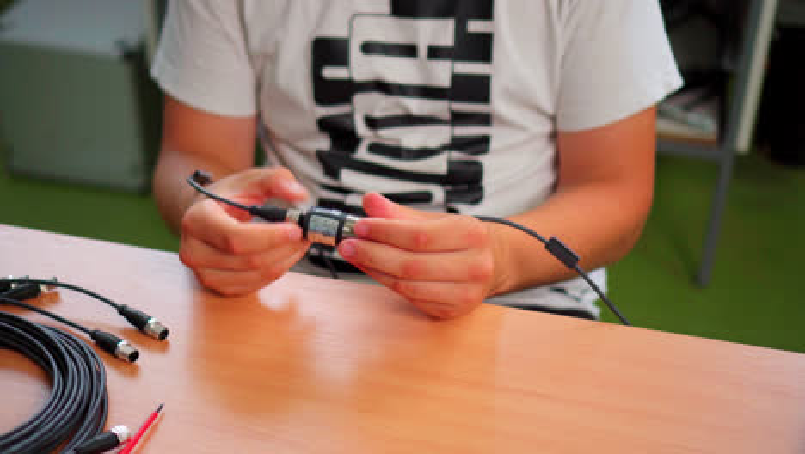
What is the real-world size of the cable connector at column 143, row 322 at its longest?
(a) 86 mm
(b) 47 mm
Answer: (b)
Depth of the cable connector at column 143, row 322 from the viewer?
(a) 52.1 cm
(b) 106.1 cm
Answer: (b)
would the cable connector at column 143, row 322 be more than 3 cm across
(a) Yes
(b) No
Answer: (b)
